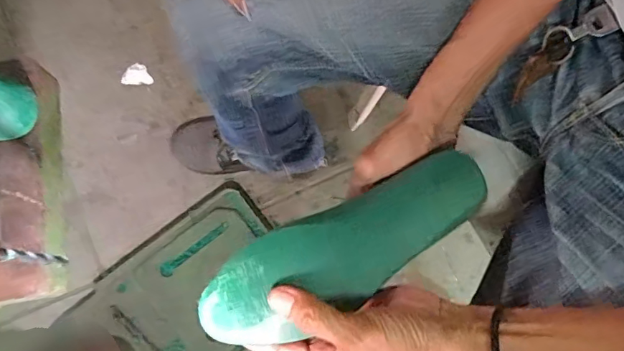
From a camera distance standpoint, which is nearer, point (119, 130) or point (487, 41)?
point (487, 41)

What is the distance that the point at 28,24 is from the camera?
37.02 inches

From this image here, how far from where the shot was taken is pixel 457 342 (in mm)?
306

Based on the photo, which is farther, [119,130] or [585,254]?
[119,130]

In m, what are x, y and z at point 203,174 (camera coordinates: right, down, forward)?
(-0.202, -0.002, 0.901)

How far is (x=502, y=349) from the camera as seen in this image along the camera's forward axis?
30.7 centimetres

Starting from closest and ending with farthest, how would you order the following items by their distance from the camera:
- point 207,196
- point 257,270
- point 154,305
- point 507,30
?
point 257,270 < point 507,30 < point 154,305 < point 207,196

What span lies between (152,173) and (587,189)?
2.481 ft

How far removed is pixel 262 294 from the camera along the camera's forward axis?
0.335 m

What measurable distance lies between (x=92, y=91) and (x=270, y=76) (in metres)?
0.608

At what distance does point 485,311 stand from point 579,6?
25.1cm

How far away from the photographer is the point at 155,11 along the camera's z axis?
3.183 ft

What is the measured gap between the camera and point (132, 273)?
81.4cm

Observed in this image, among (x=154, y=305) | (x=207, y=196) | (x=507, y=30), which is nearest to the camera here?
(x=507, y=30)

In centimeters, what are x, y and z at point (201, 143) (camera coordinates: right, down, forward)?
(-19.6, -5.7, 85.8)

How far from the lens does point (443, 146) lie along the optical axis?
40.4cm

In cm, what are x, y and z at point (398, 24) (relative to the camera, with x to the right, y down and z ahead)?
(7.4, -12.8, 40.0)

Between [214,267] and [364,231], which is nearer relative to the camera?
[364,231]

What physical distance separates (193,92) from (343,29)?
2.009ft

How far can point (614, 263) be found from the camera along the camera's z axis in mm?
332

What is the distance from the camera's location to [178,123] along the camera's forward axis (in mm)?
945

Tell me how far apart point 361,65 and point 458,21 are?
0.089 m

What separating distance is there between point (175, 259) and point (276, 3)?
22.01 inches
